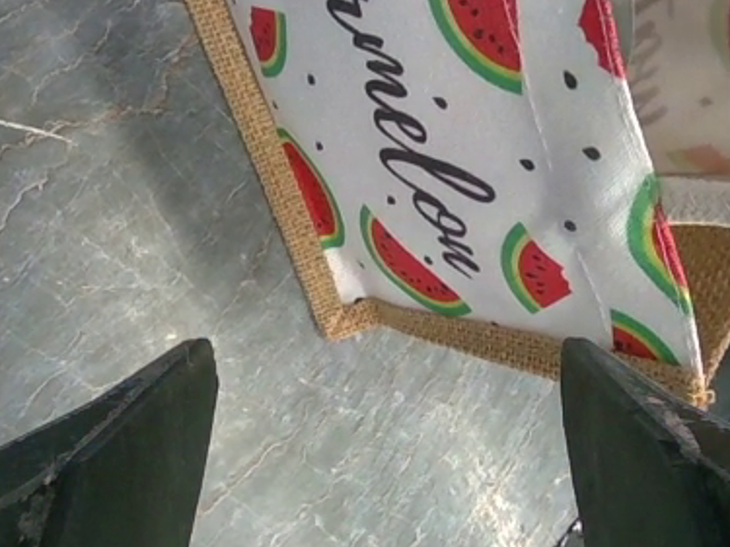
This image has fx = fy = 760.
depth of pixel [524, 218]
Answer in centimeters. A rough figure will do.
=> Roughly 19 centimeters.
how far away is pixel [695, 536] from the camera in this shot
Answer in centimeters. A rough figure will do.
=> Roughly 8 centimeters.
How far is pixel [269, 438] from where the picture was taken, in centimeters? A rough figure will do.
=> Roughly 29 centimeters.
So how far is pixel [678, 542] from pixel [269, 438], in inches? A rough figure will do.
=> Roughly 8 inches.
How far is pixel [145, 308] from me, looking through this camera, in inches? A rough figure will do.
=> Roughly 10 inches.
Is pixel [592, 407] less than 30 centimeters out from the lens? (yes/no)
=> Yes.
